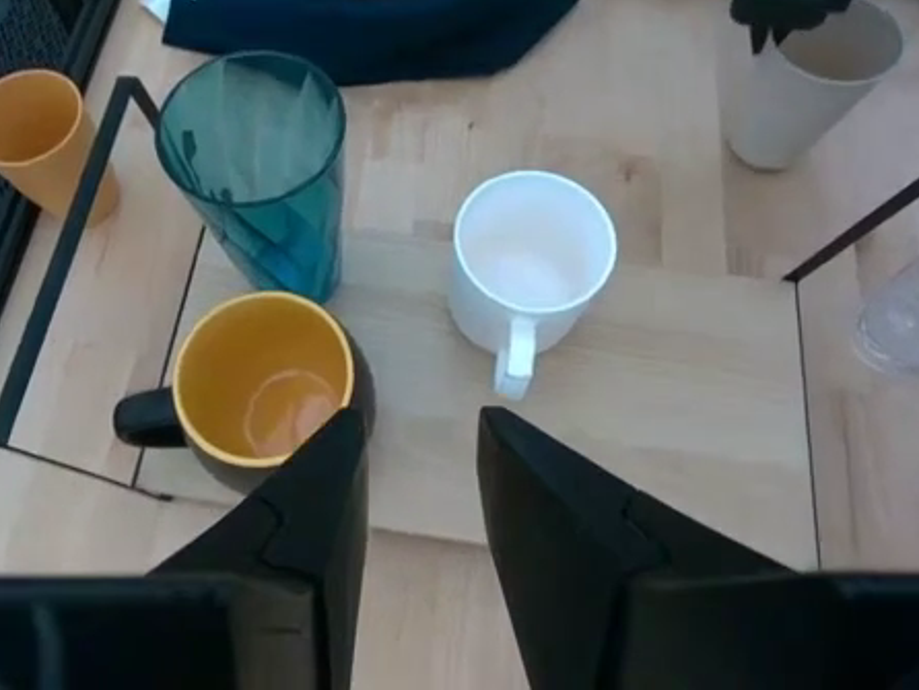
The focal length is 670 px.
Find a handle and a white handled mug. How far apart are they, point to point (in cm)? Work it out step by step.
Handle: pixel (145, 423), depth ≈ 33.5 cm
White handled mug: pixel (534, 229), depth ≈ 36.9 cm
Gap in the image plane ≈ 22.8 cm
Depth gap = 36.9 − 33.5 = 3.4 cm
Distance = √(gap in the image plane² + depth gap²) = √(22.8² + 3.4²) = 23.1 cm
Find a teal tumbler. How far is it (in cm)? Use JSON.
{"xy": [250, 122], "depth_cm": 36.7}
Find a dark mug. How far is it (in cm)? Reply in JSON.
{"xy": [273, 369], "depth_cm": 40.7}
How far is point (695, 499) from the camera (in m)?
0.391
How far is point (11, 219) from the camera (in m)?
0.525
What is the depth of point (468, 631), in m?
0.411
